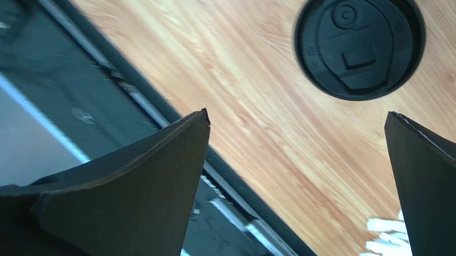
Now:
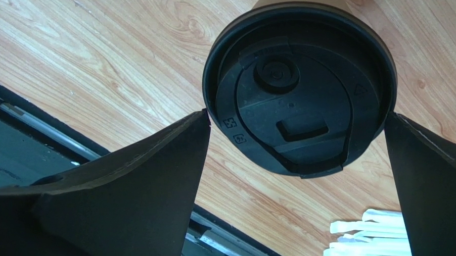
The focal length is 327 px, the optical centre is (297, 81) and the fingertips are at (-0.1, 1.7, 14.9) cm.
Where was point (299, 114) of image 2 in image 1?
[357, 47]
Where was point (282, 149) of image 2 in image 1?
[343, 76]
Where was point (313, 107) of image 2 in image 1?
[367, 41]
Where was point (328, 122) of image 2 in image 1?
[376, 54]
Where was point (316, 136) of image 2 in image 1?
[367, 65]
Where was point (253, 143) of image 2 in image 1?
[324, 69]
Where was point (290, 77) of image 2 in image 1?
[354, 18]
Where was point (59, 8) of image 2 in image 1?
[187, 4]
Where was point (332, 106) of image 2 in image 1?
[380, 39]
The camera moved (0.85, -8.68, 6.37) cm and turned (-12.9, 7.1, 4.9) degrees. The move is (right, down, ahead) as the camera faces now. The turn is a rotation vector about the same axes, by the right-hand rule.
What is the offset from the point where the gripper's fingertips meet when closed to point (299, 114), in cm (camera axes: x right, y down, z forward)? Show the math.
Match in image 1: (357, 47)
Lens distortion: small
Corrected for the turn = (357, 47) rotated by (12.9, -7.1, -4.9) degrees = (311, -33)
Shift in y = -33 − 114 = -147 px
Pixels from centre = -33 − 81 = -114 px
Depth = (focal length × move down − pixels from centre × move ahead) / shift = (327 × (-8.68) − (-114) × 6.37) / (-147) = (-2838.36 − (-726.18)) / (-147) = -2112.18 / (-147) = 14.4 cm
Right of the camera = (x − centre x) × depth / focal length = (299 − 297) × 14.4 / 327 = 0.1 cm
Down from the camera = (y − centre y) × depth / focal length = (114 − 81) × 14.4 / 327 = 1.5 cm
From the fingertips = (right, down, depth) − fingertips = (0.1, 1.5, 14.4) − (-0.1, 1.7, 14.9) = (0.2, -0.2, -0.5) cm
Between the fingers? yes
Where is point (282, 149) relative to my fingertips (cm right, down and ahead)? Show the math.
Match in image 1: (343, 76)
Lens distortion: small
Corrected for the turn = (343, 76) rotated by (12.9, -7.1, -4.9) degrees = (299, -1)
Shift in y = -1 − 149 = -150 px
Pixels from centre = -1 − 81 = -82 px
Depth = (focal length × move down − pixels from centre × move ahead) / shift = (327 × (-8.68) − (-82) × 6.37) / (-150) = (-2838.36 − (-522.34)) / (-150) = -2316.02 / (-150) = 15.4 cm
Right of the camera = (x − centre x) × depth / focal length = (282 − 297) × 15.4 / 327 = -0.7 cm
Down from the camera = (y − centre y) × depth / focal length = (149 − 81) × 15.4 / 327 = 3.2 cm
From the fingertips = (right, down, depth) − fingertips = (-0.7, 3.2, 15.4) − (-0.1, 1.7, 14.9) = (-0.6, 1.5, 0.5) cm
Between the fingers? maybe
